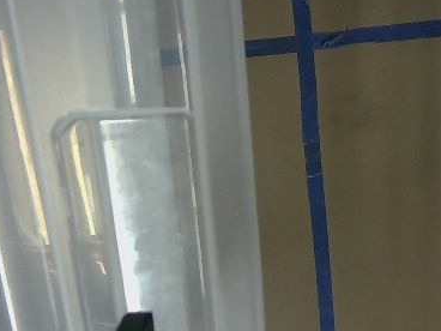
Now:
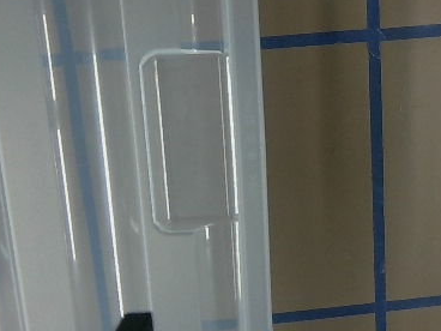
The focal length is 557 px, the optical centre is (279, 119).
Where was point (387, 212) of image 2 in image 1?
out of view
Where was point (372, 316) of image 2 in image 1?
out of view
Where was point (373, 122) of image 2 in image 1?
out of view
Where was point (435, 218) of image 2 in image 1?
out of view
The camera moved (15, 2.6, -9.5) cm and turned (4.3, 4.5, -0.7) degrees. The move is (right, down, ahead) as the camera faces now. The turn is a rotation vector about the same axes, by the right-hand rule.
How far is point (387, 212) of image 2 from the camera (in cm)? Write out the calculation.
Match in image 1: out of view, so can't triangulate
Estimated depth ~ 47.8 cm
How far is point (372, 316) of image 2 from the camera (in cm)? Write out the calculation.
Match in image 1: out of view, so can't triangulate
Estimated depth ~ 49.8 cm
